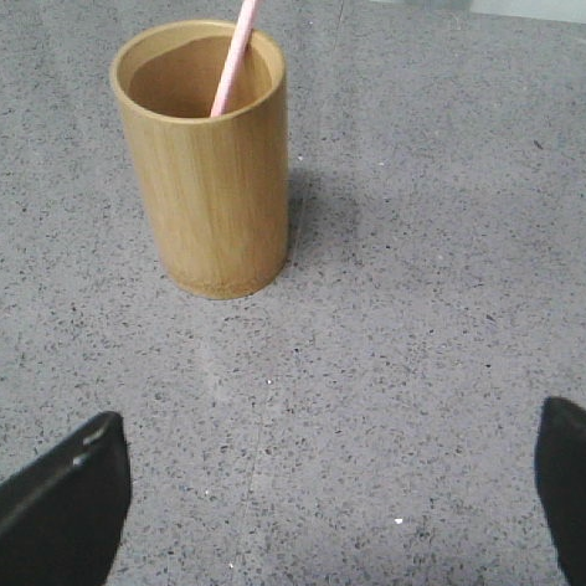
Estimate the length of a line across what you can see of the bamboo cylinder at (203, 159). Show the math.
Real size ≈ 7.4 cm
Edges: (133, 162), (287, 156)
Size in the image = sqrt((287 - 133)^2 + (162 - 156)^2) = 154 px
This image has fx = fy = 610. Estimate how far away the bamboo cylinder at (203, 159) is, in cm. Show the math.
Distance = focal length * real size / size in the image = 610 * 7.4 / 154 = 29.3 cm
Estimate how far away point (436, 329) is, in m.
0.357
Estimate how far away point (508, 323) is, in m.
0.362
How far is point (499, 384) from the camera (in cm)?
33.7
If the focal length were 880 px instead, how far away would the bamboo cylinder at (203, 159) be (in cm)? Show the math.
Distance = focal length * real size / size in the image = 880 * 7.4 / 154 = 42.3 cm
